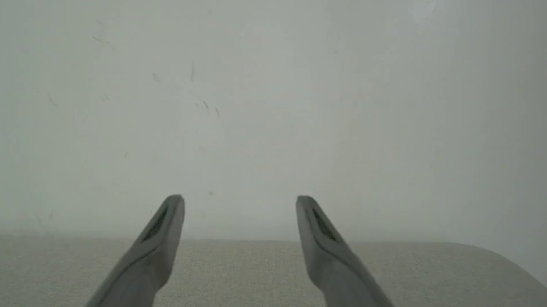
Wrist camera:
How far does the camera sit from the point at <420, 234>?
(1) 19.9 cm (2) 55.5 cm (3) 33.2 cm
2
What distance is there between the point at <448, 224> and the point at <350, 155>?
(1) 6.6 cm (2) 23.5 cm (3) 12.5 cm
2
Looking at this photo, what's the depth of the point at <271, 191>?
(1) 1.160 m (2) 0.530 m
2
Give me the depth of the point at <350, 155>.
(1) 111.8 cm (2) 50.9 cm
2
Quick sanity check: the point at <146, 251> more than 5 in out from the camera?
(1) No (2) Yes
1
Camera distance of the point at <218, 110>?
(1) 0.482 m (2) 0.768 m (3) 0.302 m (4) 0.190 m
1
